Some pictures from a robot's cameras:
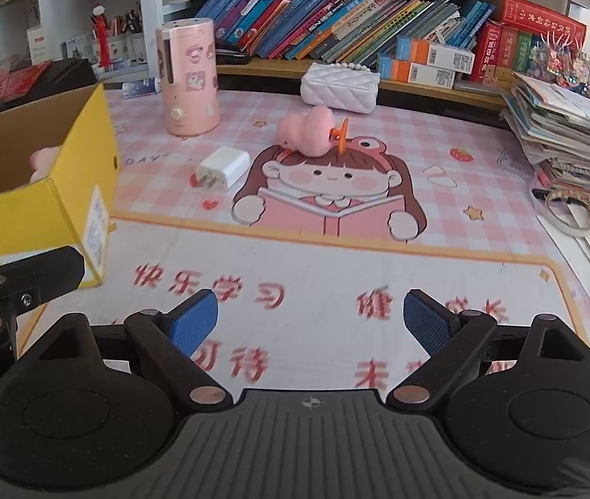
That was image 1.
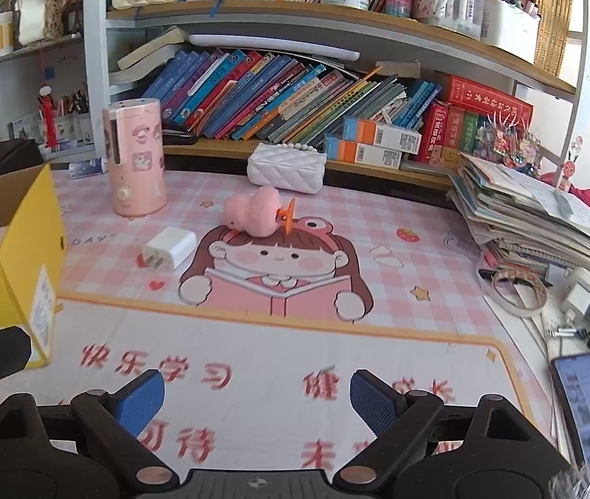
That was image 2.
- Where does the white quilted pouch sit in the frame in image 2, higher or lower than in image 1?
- Lower.
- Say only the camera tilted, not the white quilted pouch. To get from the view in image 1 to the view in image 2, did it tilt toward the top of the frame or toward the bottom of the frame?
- Toward the top of the frame.
